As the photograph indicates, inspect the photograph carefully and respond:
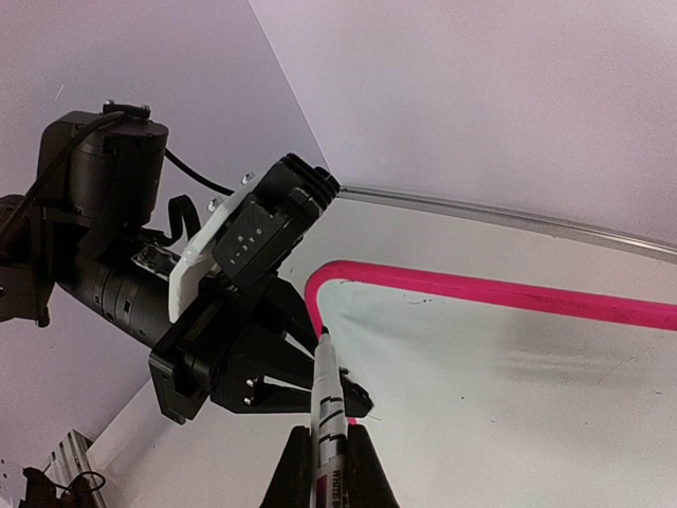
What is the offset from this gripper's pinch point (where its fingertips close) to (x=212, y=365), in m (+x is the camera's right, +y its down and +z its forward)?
(-0.052, -0.005, 0.050)

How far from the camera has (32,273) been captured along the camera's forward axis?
0.159 metres

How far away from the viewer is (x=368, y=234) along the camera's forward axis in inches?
24.51

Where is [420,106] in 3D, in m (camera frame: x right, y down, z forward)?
(0.145, -0.238, 0.538)

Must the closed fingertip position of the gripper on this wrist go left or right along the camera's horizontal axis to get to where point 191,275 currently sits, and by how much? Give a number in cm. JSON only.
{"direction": "left", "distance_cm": 6.3}

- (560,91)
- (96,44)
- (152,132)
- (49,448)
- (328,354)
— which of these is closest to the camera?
(328,354)

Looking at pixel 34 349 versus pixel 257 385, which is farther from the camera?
pixel 34 349

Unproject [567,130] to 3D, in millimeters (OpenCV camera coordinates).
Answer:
(321, -169, 402)

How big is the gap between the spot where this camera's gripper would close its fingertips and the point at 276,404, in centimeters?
9.8

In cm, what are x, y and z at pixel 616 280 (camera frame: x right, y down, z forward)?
(36.0, 3.2, 36.1)

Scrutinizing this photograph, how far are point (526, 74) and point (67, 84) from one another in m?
0.641

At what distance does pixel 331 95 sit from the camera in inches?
25.19

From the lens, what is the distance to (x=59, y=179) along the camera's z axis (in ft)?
0.505

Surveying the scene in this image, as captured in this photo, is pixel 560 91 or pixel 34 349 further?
pixel 34 349

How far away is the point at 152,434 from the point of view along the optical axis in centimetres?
47.0

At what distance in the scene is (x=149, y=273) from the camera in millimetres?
173

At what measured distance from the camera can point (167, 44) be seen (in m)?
0.492

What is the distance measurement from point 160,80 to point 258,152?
0.779 ft

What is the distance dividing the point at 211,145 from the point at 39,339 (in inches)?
17.31

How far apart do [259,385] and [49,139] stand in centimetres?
17.6

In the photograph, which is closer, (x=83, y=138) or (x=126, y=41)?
(x=83, y=138)

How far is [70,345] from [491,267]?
2.148 ft

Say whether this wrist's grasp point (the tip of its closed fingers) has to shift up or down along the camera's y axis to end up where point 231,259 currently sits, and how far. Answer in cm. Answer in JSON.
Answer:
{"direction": "up", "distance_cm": 5.0}

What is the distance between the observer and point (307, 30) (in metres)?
0.553

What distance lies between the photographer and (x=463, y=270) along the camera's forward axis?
481 millimetres

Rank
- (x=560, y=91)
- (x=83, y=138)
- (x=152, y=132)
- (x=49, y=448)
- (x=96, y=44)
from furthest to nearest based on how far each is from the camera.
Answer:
(x=49, y=448), (x=96, y=44), (x=560, y=91), (x=152, y=132), (x=83, y=138)

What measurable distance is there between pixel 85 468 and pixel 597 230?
2.910ft
